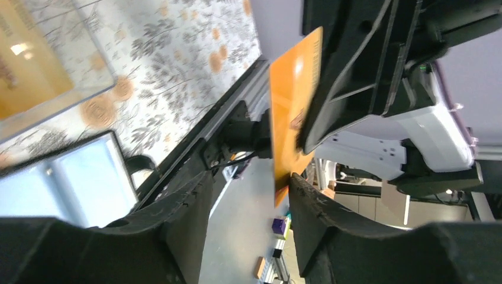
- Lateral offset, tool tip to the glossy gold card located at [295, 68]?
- Right by 2.2 cm
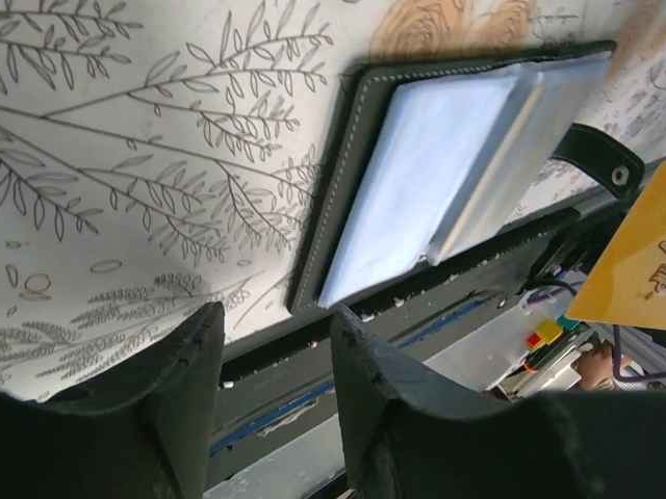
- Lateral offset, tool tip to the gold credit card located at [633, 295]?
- Right by 15.6 cm
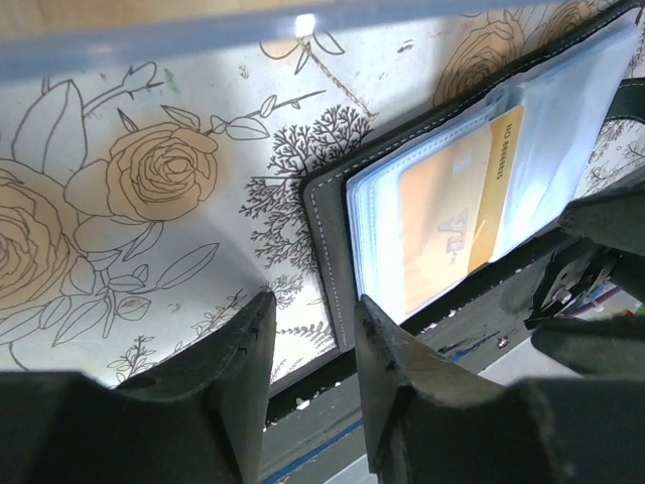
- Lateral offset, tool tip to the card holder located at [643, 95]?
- Right by 14.5 cm
